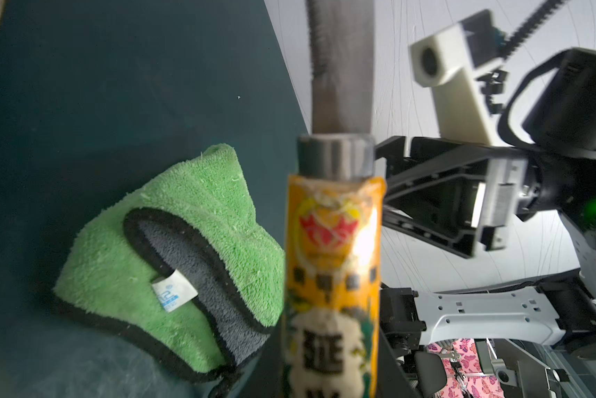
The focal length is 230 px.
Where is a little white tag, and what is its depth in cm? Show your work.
Pixel: (173, 291)
Edge pixels: (166, 277), (183, 305)
Span in the image = √((183 − 166)² + (305 − 277)²) = 33 px
True span ≈ 2.0 cm
Distance from the camera = focal length × true span ÷ span in the image = 230 × 2.0 ÷ 33 = 13.9 cm
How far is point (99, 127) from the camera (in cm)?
15.3
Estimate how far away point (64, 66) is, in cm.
14.2
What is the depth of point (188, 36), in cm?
25.9
